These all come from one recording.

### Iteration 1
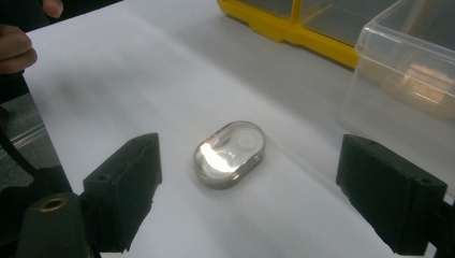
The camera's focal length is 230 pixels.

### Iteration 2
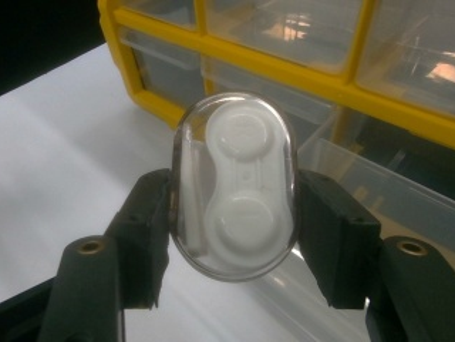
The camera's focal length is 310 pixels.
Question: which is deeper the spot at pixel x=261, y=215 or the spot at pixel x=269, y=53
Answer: spot at pixel x=269, y=53

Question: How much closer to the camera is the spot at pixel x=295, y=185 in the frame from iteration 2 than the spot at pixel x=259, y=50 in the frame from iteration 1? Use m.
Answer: 0.210

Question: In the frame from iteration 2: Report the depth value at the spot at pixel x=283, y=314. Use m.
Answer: 0.219

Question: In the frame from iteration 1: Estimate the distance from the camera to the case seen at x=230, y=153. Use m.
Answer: 0.182

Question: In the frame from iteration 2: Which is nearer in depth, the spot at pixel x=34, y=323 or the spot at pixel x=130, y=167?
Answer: spot at pixel x=34, y=323

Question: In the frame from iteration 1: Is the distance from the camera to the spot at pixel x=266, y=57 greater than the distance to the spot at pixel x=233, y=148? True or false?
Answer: true

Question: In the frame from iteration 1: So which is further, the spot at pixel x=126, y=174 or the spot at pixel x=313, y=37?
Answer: spot at pixel x=313, y=37

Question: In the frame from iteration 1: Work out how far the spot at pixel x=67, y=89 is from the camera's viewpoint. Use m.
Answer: 0.279

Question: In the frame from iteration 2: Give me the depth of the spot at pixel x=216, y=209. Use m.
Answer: 0.083

